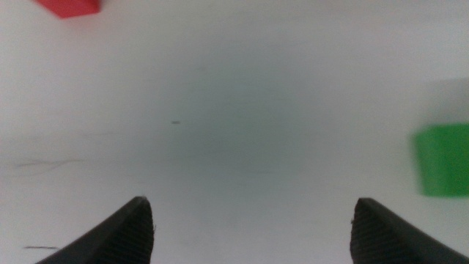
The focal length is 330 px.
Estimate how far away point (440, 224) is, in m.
0.260
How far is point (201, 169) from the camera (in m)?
0.310
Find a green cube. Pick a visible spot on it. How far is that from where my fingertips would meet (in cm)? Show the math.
Where the fingertips would meet: at (250, 223), depth ≈ 11.9 cm
Green cube: at (443, 159), depth ≈ 22.2 cm
Forward = object depth - fingertip depth = 22.2 - 11.9 = 10.3 cm
Right of the fingertips ≈ 13.6 cm
Down from the fingertips ≈ -1.5 cm
Distance = sqrt(forward^2 + right^2 + down^2) = sqrt(10.3^2 + 13.6^2 + (-1.5)^2) = 17.1 cm
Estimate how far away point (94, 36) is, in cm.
36.3
